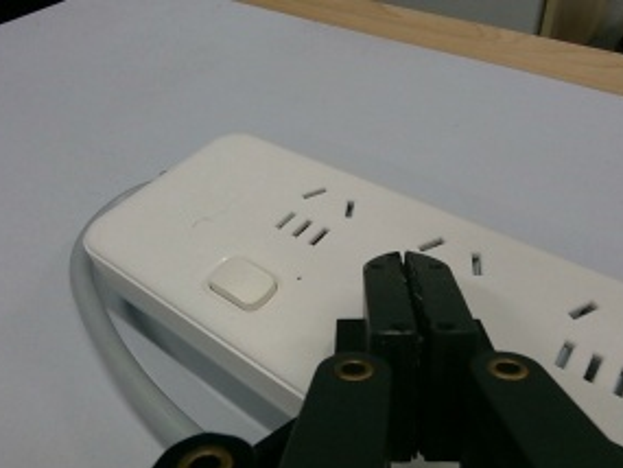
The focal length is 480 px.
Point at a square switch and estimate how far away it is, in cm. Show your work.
Position in the image: (241, 285)
Opposite edges: (232, 300), (255, 265)
Apparent span = √((255 - 232)² + (300 - 265)²) = 42 px
Actual span ≈ 1.1 cm
Depth = focal length · actual span / apparent span = 480 · 1.1 / 42 = 12.6 cm
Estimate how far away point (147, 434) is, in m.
0.129
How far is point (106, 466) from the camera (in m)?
0.123
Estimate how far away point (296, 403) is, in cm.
10.6
